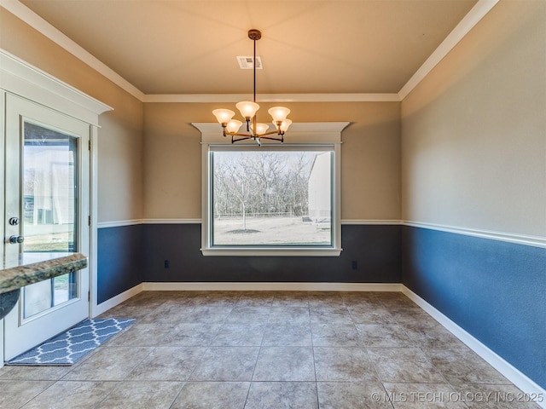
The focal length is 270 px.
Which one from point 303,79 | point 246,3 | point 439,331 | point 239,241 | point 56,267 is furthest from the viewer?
point 239,241

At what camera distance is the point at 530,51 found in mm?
1799

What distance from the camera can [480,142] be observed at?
2285 mm

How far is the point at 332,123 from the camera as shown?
154 inches

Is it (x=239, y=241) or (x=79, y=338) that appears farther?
(x=239, y=241)

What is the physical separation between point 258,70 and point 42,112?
7.26ft

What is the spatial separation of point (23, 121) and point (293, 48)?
2545 mm

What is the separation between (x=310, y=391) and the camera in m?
1.85

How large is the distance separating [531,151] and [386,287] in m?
2.68

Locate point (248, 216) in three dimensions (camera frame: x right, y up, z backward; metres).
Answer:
(-0.37, -0.19, -4.16)

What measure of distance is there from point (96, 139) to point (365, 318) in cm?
368

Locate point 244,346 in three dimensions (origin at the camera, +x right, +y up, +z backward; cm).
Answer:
(-26, -128, -244)

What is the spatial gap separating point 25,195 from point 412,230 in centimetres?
422

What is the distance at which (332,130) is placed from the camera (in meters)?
3.95

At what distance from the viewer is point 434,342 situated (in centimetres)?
248

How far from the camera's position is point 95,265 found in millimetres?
3143

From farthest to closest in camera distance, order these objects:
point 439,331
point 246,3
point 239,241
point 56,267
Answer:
point 239,241, point 439,331, point 246,3, point 56,267

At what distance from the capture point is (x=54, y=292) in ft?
8.70

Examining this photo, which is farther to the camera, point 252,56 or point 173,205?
point 173,205

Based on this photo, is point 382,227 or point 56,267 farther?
point 382,227

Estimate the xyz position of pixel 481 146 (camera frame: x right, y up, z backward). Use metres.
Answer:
(1.75, 0.49, -2.27)

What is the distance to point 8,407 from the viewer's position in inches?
67.2

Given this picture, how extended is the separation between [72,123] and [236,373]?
9.40ft
